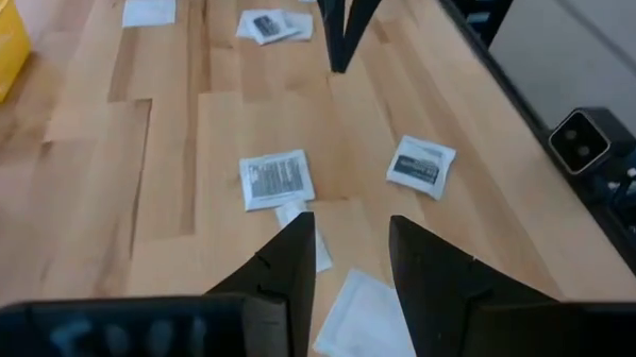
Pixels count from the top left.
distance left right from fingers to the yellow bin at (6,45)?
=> Left 12.3 inches
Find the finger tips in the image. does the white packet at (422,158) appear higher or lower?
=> Higher
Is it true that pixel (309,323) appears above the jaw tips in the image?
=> No
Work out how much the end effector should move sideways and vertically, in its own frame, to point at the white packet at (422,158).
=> Right 3.0 inches / down 1.6 inches
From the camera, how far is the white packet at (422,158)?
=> 12.0 inches
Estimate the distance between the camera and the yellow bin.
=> 12.7 inches
